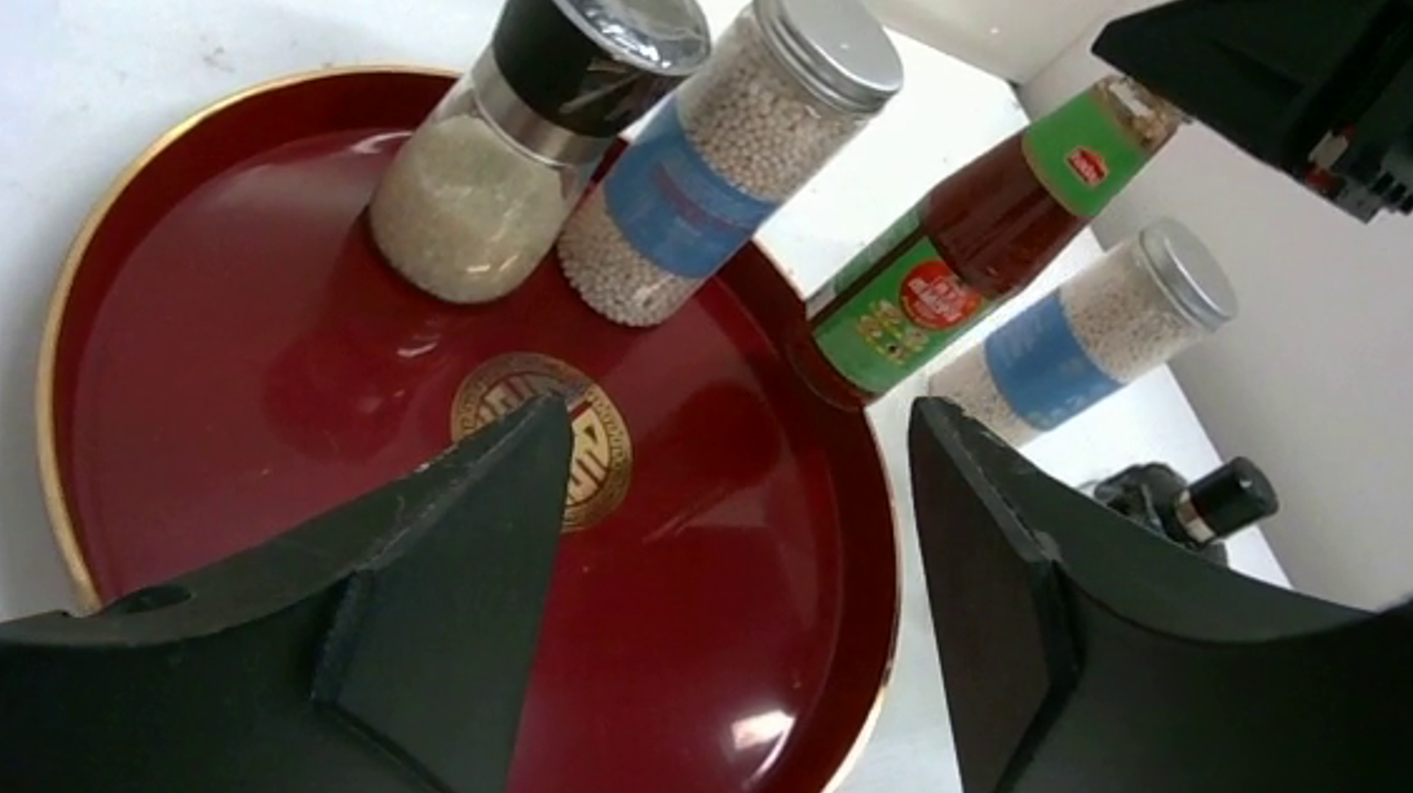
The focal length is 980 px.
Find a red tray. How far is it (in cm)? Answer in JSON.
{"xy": [242, 372], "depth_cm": 29.2}
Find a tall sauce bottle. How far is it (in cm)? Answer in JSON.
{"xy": [995, 222], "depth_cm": 34.7}
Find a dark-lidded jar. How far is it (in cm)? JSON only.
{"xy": [598, 31], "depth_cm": 27.1}
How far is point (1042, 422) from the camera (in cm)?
49.6
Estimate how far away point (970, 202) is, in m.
0.35
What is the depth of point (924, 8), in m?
0.83
